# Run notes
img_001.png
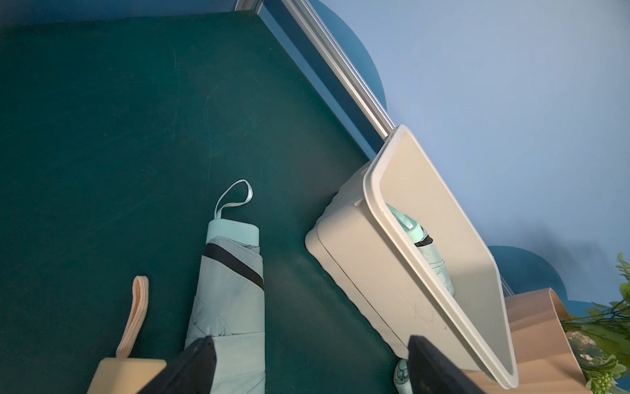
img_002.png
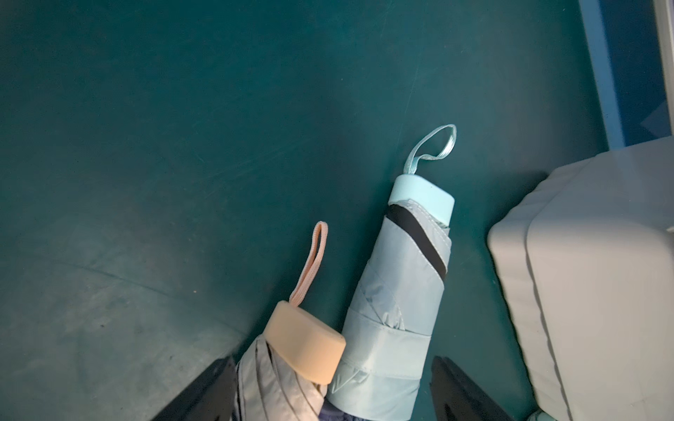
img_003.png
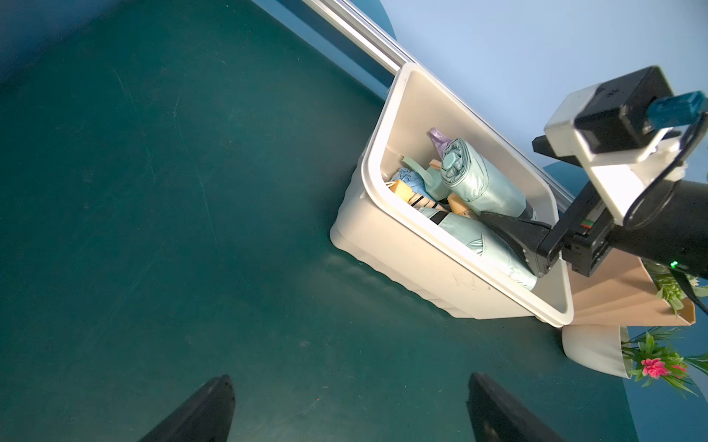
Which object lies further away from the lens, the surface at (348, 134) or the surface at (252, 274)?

The surface at (348, 134).

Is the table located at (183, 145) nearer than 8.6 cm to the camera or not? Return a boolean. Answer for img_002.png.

False

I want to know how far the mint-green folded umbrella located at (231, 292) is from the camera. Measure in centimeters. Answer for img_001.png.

18.6 cm.

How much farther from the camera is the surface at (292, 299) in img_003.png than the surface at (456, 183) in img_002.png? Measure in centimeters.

5.3 cm.

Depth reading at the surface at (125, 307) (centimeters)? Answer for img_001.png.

16.5 cm.

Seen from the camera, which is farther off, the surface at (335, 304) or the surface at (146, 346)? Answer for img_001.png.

The surface at (335, 304).

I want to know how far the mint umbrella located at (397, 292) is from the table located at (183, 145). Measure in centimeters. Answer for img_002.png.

15.1 cm.

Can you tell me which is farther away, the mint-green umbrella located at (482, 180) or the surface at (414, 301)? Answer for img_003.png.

The surface at (414, 301).

